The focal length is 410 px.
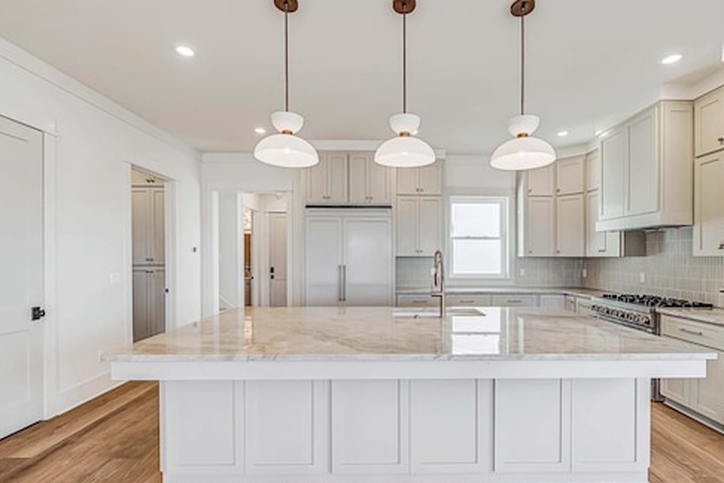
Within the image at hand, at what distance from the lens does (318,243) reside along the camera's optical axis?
16.0ft

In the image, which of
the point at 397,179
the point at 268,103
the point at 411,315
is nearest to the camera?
the point at 411,315

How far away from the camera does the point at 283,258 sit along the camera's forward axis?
7458 mm

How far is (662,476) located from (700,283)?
1.96m

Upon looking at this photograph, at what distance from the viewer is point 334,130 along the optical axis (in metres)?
4.56

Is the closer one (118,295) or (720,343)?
(720,343)

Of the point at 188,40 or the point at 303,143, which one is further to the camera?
the point at 188,40

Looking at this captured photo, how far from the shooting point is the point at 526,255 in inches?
199

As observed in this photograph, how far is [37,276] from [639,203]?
16.1 feet

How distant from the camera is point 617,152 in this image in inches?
152

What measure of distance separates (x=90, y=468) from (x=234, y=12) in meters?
2.77

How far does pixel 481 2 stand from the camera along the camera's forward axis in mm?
2263

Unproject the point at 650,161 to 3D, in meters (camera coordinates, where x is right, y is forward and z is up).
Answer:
(2.51, 3.38, 0.69)

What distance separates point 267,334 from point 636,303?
320cm

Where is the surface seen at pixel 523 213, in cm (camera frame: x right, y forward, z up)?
(209, 510, 35)

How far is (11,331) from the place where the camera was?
2.96 metres

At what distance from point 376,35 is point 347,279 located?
9.21ft

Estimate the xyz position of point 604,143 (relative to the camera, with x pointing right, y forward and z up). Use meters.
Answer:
(2.54, 4.11, 1.01)

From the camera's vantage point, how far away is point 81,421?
3.18m

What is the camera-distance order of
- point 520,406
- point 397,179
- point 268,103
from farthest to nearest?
point 397,179, point 268,103, point 520,406

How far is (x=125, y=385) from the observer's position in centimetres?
411

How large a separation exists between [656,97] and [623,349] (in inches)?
107

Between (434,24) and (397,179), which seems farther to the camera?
(397,179)
